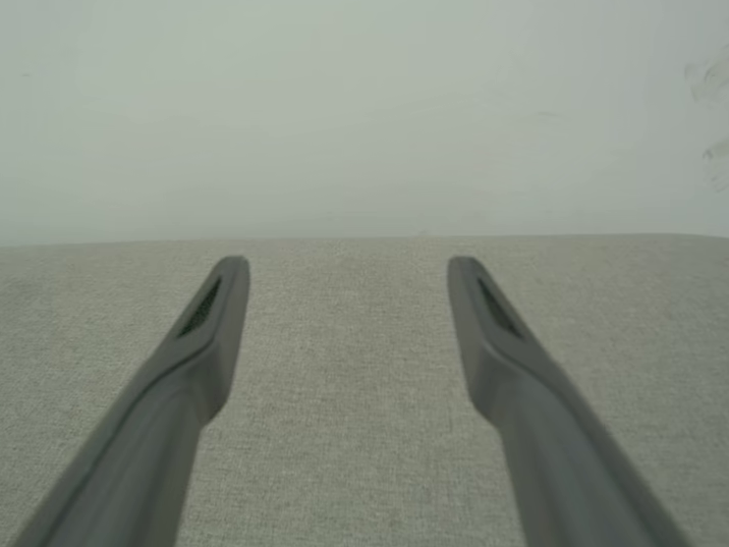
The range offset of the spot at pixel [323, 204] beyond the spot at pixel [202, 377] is 0.584 m.
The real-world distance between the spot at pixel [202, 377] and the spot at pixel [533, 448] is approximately 0.051 m.
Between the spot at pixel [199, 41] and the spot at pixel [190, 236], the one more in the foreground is the spot at pixel [199, 41].
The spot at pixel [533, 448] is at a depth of 0.073 m.
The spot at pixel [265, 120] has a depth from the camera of 0.610 m.
